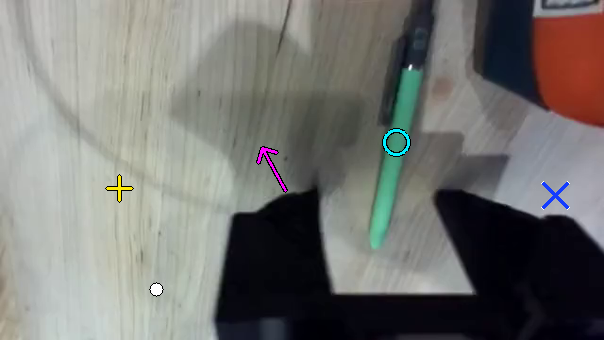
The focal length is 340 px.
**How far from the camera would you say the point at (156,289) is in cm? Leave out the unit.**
24

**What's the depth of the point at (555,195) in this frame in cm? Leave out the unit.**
21

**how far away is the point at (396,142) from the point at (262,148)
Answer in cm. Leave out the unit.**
7

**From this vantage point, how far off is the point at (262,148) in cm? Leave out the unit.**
19

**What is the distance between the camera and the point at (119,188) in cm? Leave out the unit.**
20

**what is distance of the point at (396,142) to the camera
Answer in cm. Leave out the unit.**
18

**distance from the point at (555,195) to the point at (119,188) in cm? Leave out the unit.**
26

